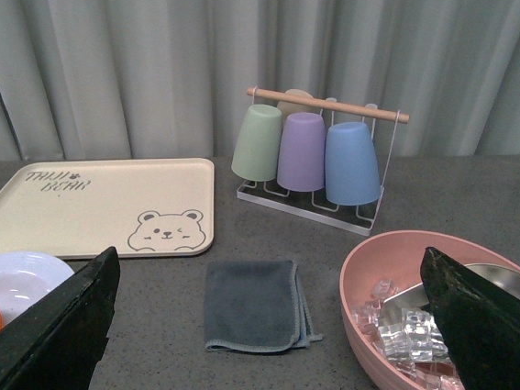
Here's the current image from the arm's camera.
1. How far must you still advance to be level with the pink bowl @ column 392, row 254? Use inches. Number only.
9.6
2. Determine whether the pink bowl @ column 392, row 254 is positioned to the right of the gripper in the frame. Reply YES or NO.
YES.
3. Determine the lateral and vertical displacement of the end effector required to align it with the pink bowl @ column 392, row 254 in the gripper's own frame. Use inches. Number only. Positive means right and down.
[6.9, 8.8]
